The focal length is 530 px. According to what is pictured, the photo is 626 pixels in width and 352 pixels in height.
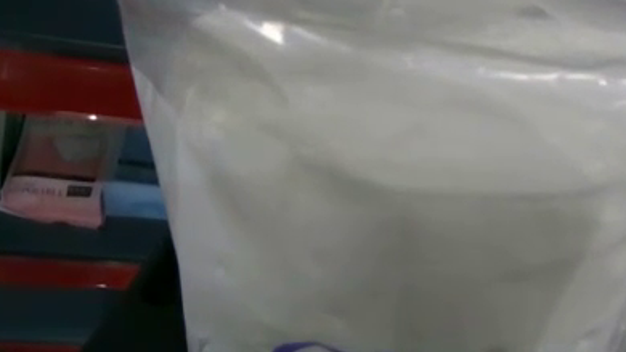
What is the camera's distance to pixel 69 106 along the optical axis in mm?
325

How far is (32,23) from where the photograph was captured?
311 millimetres

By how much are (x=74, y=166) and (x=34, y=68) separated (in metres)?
0.402

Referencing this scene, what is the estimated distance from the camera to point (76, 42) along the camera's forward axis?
0.309 metres

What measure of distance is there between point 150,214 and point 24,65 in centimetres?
40.6

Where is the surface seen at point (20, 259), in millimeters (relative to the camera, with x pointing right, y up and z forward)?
(-350, -100, 673)

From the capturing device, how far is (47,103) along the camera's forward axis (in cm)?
32.5

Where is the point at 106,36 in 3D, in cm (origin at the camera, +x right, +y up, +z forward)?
(-11.7, 8.0, 31.3)

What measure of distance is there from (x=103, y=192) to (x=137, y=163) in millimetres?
53

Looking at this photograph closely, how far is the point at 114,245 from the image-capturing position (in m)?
0.689

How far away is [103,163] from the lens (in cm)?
69.3

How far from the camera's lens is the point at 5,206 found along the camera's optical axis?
0.672 m

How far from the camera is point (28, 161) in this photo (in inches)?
26.96

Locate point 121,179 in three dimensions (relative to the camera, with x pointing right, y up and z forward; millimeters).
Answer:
(-239, -4, 687)

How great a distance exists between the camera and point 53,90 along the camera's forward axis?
1.050ft
